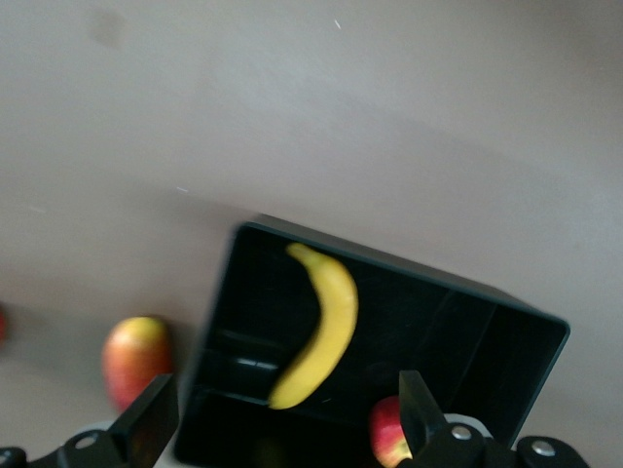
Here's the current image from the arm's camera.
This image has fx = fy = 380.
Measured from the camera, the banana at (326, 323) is 40.0 cm away.
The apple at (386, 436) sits 41.2 cm from the camera.
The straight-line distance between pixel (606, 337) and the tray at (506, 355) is 17.4 cm.
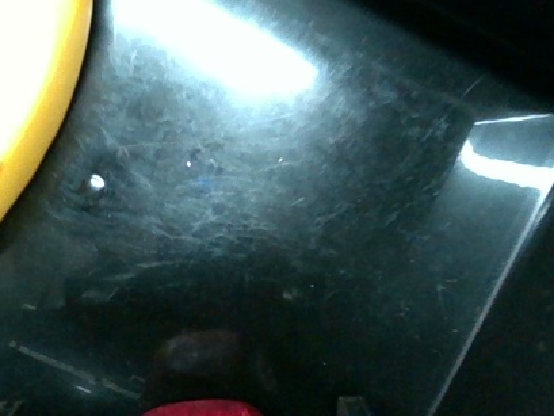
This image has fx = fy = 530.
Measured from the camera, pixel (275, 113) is 18.7 cm away.
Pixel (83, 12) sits 15.6 cm from the camera.
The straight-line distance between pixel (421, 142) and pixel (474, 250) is 4.4 cm.
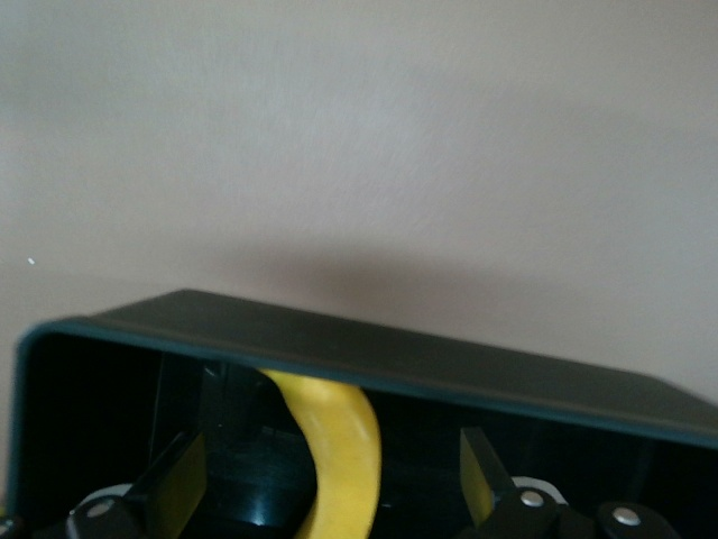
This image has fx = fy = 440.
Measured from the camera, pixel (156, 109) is 23.0 cm away.
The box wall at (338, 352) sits 18.5 cm from the camera.
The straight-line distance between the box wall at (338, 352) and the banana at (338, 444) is 7.2 cm.
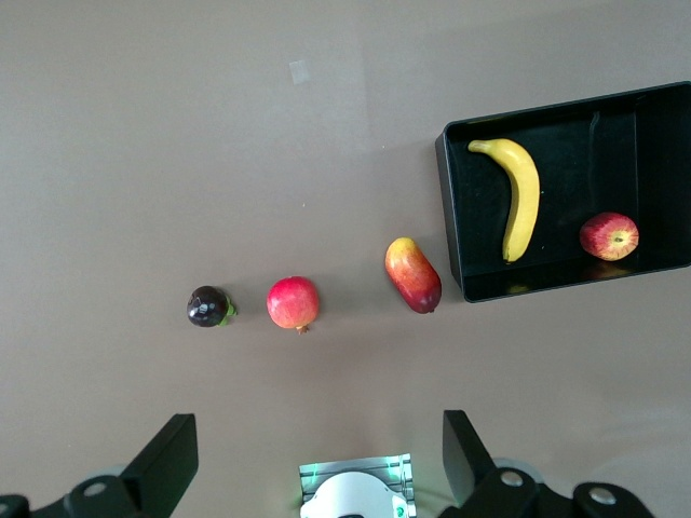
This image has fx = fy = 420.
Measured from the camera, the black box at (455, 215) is 55.4 cm away.
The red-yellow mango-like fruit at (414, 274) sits 60.6 cm from the camera.
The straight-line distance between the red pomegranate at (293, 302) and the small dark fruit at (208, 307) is 12.7 cm.
